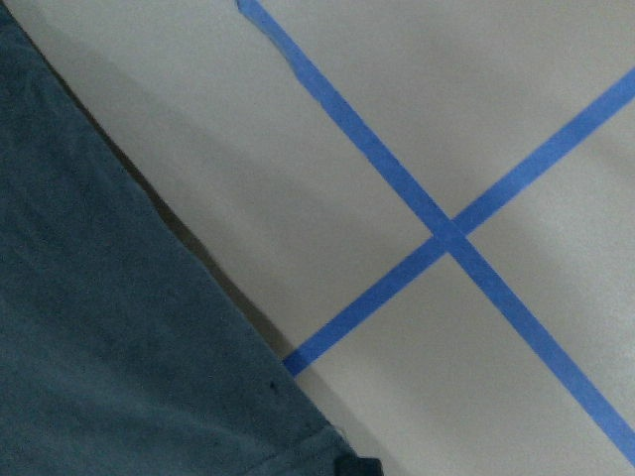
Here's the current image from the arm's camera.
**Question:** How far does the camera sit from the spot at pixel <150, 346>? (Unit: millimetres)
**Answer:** 210 mm

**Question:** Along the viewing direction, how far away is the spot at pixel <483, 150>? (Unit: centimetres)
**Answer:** 20.4 cm

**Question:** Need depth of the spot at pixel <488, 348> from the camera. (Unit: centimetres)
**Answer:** 20.9 cm

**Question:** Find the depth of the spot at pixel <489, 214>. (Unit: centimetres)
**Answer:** 20.5 cm

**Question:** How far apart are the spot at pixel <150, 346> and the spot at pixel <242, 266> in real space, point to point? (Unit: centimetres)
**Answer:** 5.5 cm

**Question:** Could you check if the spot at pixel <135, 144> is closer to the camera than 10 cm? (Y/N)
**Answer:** N

